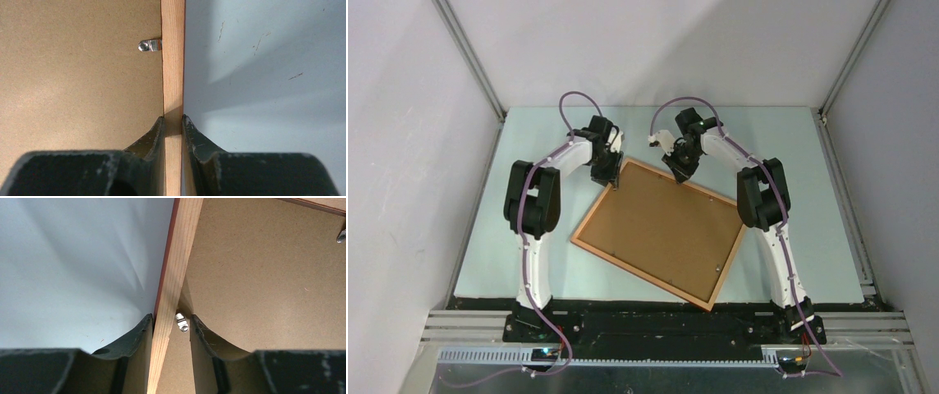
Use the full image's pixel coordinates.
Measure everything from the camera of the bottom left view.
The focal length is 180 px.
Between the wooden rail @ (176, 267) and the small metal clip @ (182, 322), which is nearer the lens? The wooden rail.
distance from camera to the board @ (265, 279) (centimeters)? 14.3 cm.
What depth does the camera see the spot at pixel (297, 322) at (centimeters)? 17.3 cm.
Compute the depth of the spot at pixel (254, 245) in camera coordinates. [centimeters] 12.6 cm.
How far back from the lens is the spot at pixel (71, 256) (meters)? 0.119 m.
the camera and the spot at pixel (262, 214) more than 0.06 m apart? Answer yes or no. Yes.
